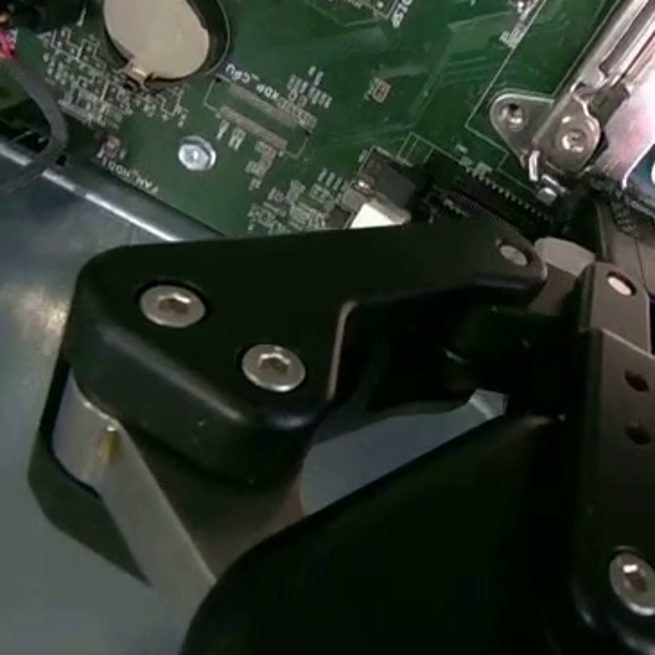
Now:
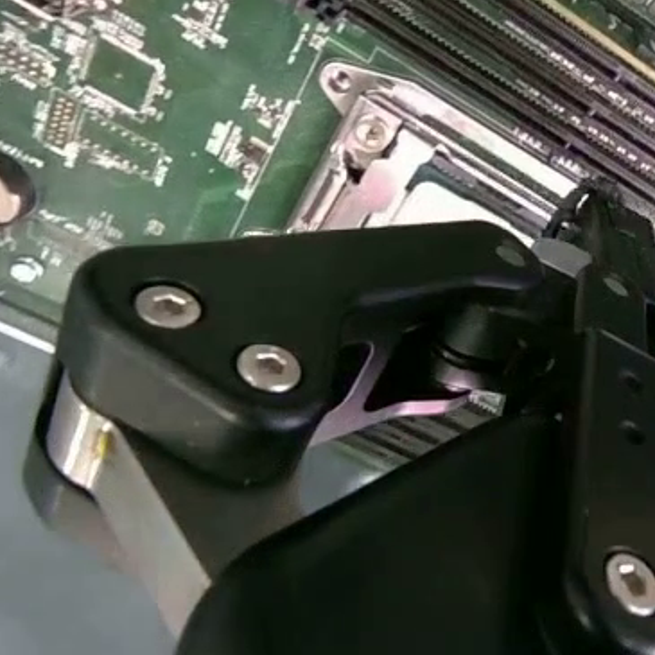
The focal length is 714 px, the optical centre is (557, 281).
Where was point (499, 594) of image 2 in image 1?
on the gripper
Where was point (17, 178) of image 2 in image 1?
[212, 10]
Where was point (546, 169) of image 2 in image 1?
out of view
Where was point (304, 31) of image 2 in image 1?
out of view
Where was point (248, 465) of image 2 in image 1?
on the gripper
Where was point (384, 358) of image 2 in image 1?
on the gripper
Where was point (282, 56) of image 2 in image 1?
out of view
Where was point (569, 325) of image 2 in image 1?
on the gripper
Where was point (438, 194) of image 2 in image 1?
out of view
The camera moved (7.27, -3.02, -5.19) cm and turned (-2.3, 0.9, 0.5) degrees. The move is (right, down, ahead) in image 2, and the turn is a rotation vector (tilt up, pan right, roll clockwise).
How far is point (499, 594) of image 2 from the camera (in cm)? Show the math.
In image 1: it moves with the camera, so can't triangulate
Depth by eye ≈ 6.7 cm
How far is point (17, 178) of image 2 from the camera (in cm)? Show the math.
In image 1: (212, 10)
Lens distortion: too large to triangulate
Depth by eye ≈ 18.6 cm
